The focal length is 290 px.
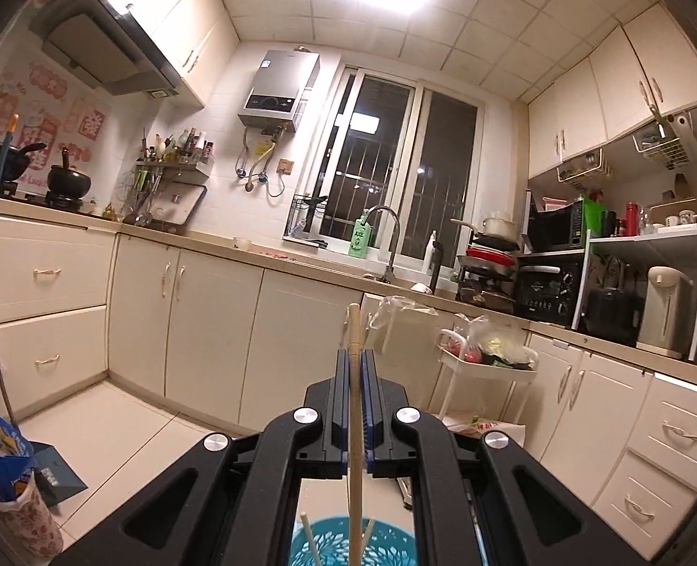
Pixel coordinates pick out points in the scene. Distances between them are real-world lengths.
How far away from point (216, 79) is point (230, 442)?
2188mm

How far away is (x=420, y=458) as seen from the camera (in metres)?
0.063

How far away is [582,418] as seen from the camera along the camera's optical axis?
2.039 feet

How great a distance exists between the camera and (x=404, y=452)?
2.75 inches

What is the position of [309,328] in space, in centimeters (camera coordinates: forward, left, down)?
(103.1, 14.0, 16.6)

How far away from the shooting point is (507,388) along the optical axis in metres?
1.076

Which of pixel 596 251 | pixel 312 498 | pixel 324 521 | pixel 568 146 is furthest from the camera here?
pixel 568 146

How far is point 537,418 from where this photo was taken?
0.834 metres

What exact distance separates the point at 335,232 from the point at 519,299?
1.141 metres

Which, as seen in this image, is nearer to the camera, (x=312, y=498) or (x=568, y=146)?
(x=312, y=498)

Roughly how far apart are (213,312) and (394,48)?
1.936 metres

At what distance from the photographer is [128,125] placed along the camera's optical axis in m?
1.216

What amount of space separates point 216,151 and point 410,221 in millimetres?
1267

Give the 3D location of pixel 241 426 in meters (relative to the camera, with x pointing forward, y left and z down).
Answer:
(1.048, 0.451, 0.601)

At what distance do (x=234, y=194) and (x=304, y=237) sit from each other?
0.489 m

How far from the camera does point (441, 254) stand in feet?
4.832

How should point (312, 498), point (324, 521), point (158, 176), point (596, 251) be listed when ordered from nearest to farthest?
point (324, 521)
point (312, 498)
point (596, 251)
point (158, 176)

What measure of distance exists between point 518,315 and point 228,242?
162.7cm

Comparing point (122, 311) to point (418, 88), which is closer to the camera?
point (122, 311)

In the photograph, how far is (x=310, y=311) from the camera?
3.380 ft

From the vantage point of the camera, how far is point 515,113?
1550 mm

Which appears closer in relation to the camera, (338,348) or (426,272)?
(338,348)

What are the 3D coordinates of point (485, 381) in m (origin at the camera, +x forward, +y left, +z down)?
(1.060, -0.572, 0.410)
